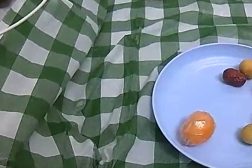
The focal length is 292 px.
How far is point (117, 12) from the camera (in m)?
0.498
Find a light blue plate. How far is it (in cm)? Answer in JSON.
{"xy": [185, 79], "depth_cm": 38.8}
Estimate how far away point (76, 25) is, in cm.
39.1
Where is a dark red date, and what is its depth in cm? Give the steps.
Location: (233, 77)
Edge pixels: (222, 73), (245, 82)
Apparent size = √((245 − 222)² + (82 − 73)²) = 25 px
Real size ≈ 3.3 cm
Distance from the camera = focal length × real size / apparent size = 292 × 3.3 / 25 = 38.5 cm
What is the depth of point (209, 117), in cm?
32.8
